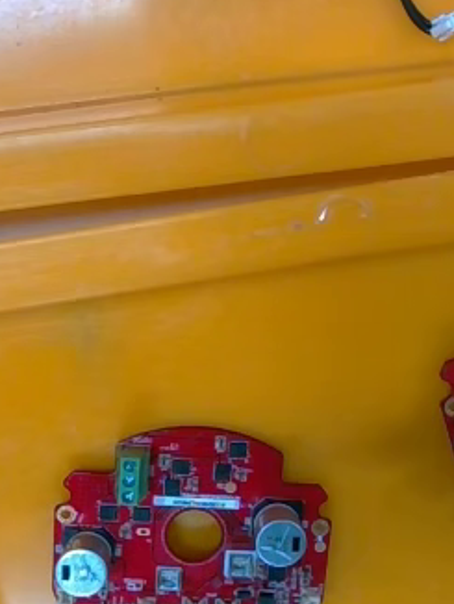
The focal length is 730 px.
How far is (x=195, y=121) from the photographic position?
0.151 m

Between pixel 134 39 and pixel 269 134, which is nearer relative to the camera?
pixel 269 134

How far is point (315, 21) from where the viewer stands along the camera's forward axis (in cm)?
20.6

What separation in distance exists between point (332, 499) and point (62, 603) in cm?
9.5

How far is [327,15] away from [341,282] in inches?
2.92

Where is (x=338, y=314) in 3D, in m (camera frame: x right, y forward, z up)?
(0.035, 0.226, -0.004)

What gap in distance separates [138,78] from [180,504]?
13.0cm

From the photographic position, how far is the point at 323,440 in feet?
0.773

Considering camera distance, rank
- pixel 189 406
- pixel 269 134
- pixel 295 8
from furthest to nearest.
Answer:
1. pixel 189 406
2. pixel 295 8
3. pixel 269 134

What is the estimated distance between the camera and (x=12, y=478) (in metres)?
0.237

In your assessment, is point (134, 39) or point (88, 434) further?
point (88, 434)

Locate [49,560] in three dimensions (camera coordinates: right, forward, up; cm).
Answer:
(-6.1, 24.5, -8.9)

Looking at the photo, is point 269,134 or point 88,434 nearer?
point 269,134

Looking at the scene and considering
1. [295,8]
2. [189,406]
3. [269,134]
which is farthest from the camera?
[189,406]

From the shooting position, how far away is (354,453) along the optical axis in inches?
9.33

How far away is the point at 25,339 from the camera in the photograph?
22.6 cm

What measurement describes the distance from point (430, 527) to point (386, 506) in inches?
0.73

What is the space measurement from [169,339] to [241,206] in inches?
3.25

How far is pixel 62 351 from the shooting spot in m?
0.227

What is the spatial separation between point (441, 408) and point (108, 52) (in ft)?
0.477

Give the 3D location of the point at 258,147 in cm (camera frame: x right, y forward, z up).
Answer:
(0.7, 15.1, 3.1)

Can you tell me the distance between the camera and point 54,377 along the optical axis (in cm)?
22.9

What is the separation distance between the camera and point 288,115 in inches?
5.91
